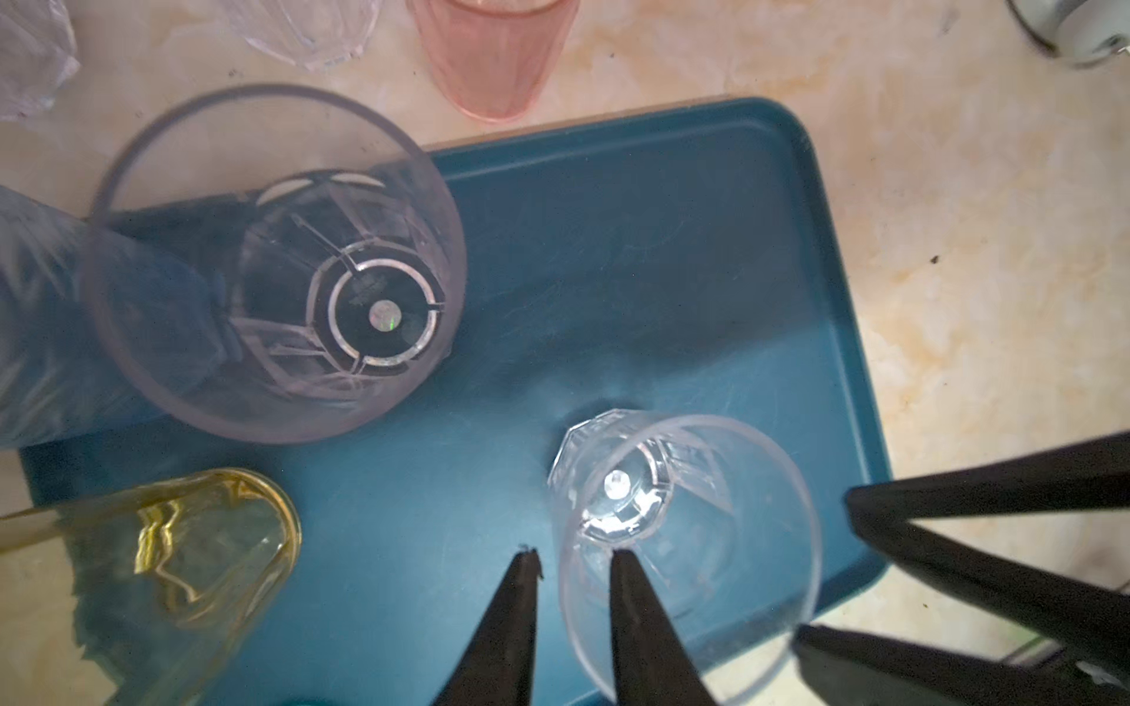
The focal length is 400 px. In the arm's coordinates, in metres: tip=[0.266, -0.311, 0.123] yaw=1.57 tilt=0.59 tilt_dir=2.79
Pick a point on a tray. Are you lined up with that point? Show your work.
Tray: pixel (642, 244)
Spot straight below the gripper: (523, 474)
Offset right in the picture ≈ 0.062 m
Offset up in the picture ≈ 0.112 m
Picture right, in the arm's axes = (cos(yaw), sin(yaw)) = (cos(1.57), sin(1.57)) = (0.001, 1.000)
Picture up, in the arm's axes = (-sin(yaw), cos(yaw)) = (-1.000, 0.001)
Move = offset right × picture right + offset up × picture up = 0.062 × (0.001, 1.000) + 0.112 × (-1.000, 0.001) = (-0.112, 0.062) m
Target = tip + move = (0.266, -0.311) + (-0.112, 0.062) = (0.154, -0.249) m
Length of the move = √((-0.112)² + 0.062²) = 0.128 m
Lined up (within 0.02 m)? 0.128 ≥ 0.02, so no
